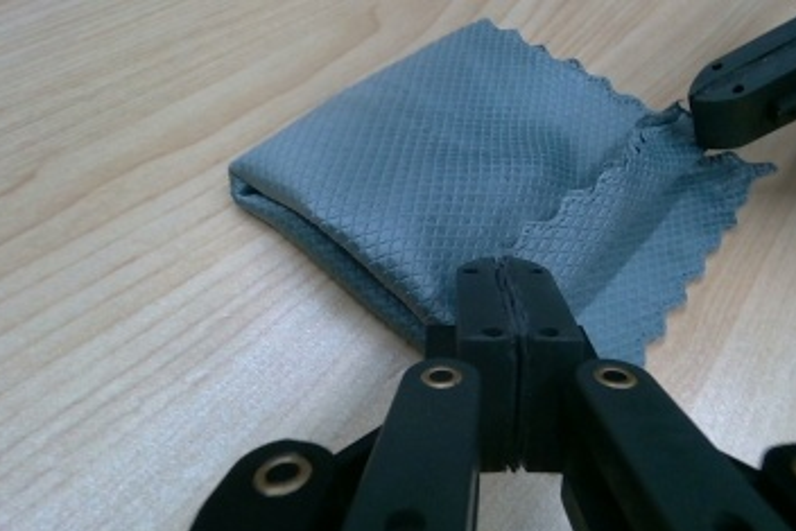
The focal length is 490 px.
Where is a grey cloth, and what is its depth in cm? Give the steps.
Location: (480, 154)
Opposite edges: (346, 91), (670, 307)
Size in pixels = √((670 - 346)² + (307 - 91)²) = 389 px
Real size ≈ 11.4 cm
Distance = focal length · real size / size in pixels = 490 · 11.4 / 389 = 14.4 cm
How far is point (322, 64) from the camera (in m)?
0.18
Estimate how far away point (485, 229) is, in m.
0.12
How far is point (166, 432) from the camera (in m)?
0.10
